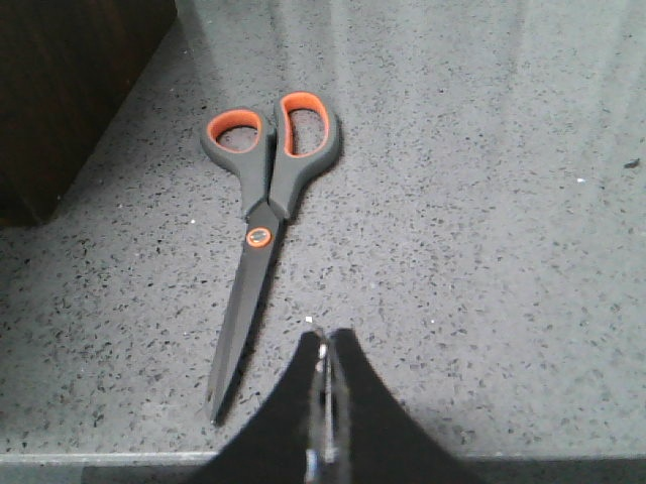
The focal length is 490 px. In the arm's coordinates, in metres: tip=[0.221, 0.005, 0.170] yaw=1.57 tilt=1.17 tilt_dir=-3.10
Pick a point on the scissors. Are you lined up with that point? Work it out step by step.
Scissors: pixel (273, 171)
Going straight down, the gripper lands at: (353, 465)
Gap right in the image ≈ -0.031 m
Gap up in the image ≈ 0.145 m
Image right, in the arm's axes = (cos(yaw), sin(yaw)) = (cos(1.57), sin(1.57)) = (0.001, 1.000)
Image up, in the arm's axes = (-sin(yaw), cos(yaw)) = (-1.000, 0.001)
Move = gap right · image right + gap up · image up = -0.031 · (0.001, 1.000) + 0.145 · (-1.000, 0.001) = (-0.145, -0.031) m
New position = tip + move = (0.221, 0.005) + (-0.145, -0.031) = (0.076, -0.026) m
Distance to move = √((-0.145)² + (-0.031)²) = 0.148 m
Lined up (within 0.02 m)? 0.148 ≥ 0.02, so no
